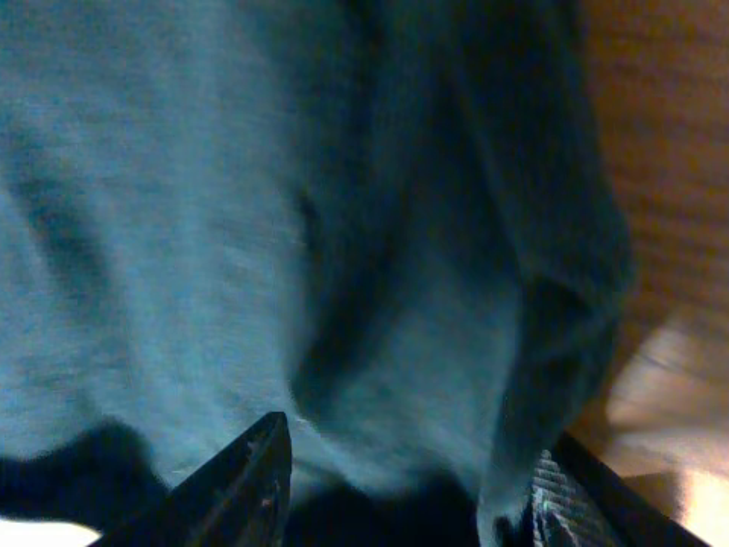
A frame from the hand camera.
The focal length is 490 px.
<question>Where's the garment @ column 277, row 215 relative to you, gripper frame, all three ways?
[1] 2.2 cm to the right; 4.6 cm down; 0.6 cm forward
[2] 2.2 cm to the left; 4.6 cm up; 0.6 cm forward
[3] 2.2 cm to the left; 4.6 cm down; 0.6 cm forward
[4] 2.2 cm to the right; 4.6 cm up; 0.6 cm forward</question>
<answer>2</answer>
